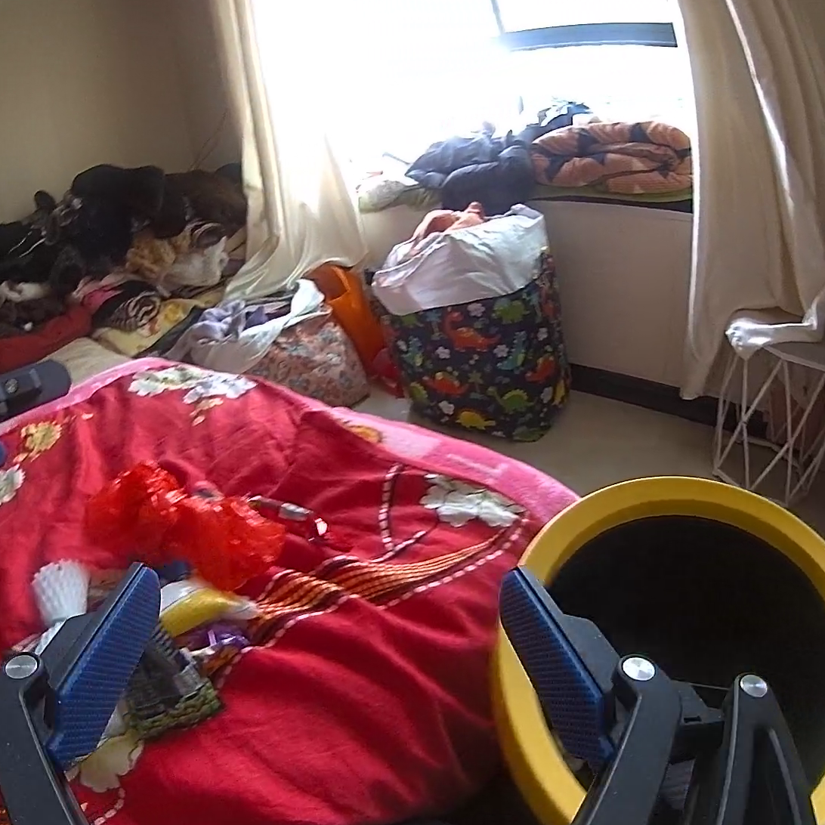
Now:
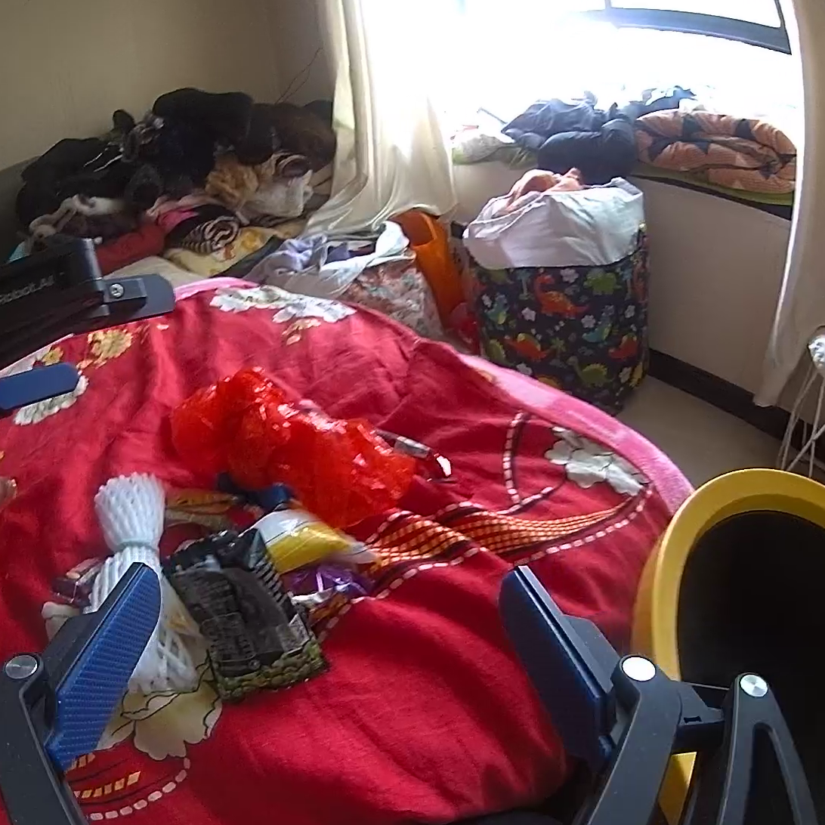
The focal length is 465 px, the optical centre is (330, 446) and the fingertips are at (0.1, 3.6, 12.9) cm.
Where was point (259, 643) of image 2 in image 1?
[161, 690]
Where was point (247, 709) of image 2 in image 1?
[163, 745]
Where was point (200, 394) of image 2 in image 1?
[108, 486]
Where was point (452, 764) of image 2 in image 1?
[339, 781]
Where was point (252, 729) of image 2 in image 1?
[166, 760]
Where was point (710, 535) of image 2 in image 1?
[585, 549]
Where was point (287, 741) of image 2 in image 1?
[194, 768]
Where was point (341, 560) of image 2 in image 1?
[229, 618]
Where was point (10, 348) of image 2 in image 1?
out of view
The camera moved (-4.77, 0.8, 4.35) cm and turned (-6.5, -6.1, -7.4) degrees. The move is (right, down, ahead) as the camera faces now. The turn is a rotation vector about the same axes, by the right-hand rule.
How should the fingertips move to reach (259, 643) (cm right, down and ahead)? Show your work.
Same point in image 1: (161, 690)
Lens distortion: too large to triangulate
Depth by eye ≈ 17.7 cm
Right of the camera ≈ -2.9 cm
Down from the camera ≈ 8.1 cm
From the fingertips = (right, down, depth) − fingertips = (-2.9, 8.1, 17.7) − (0.1, 3.6, 12.9) = (-3.0, 4.5, 4.8) cm
Between the fingers? no
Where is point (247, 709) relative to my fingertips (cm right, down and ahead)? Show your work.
Same point in image 1: (163, 745)
Lens distortion: too large to triangulate
Depth by eye ≈ 17.5 cm
Right of the camera ≈ -3.6 cm
Down from the camera ≈ 11.3 cm
From the fingertips = (right, down, depth) − fingertips = (-3.6, 11.3, 17.5) − (0.1, 3.6, 12.9) = (-3.7, 7.7, 4.6) cm
Between the fingers? no
